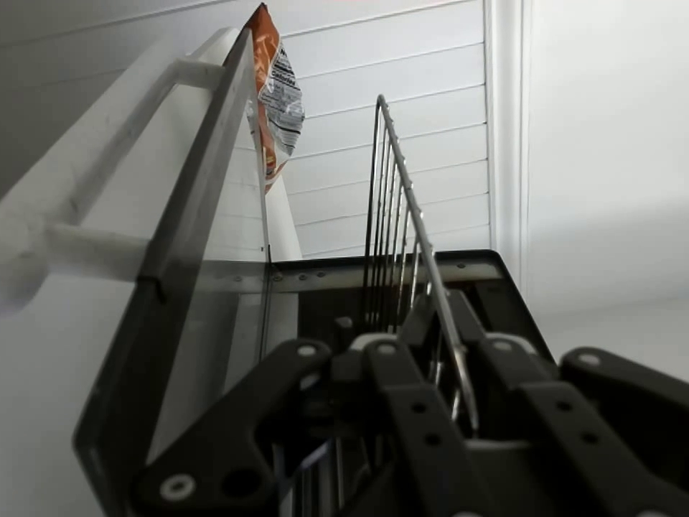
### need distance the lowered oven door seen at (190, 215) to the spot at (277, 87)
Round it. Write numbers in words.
thirty-four centimetres

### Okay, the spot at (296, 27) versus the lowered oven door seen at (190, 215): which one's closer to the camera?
the lowered oven door seen at (190, 215)

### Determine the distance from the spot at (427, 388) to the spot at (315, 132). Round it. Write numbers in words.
one hundred nine centimetres

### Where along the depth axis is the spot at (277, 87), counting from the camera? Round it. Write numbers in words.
forty-six centimetres

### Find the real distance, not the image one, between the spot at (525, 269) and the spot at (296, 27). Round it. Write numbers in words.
seventy-six centimetres

